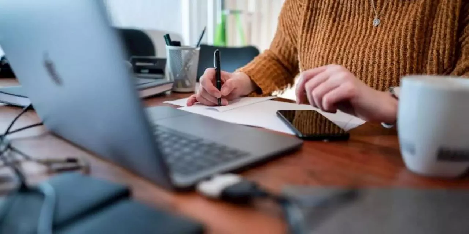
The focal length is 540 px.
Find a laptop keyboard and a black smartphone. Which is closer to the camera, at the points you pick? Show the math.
Laptop keyboard: pixel (192, 151), depth ≈ 82.8 cm
Black smartphone: pixel (312, 125), depth ≈ 99.9 cm
Depths: 82.8 < 99.9
Answer: laptop keyboard
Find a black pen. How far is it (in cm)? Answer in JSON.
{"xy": [217, 72], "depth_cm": 124.8}
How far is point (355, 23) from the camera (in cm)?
136.5
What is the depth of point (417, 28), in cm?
125.3
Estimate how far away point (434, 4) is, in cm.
124.8
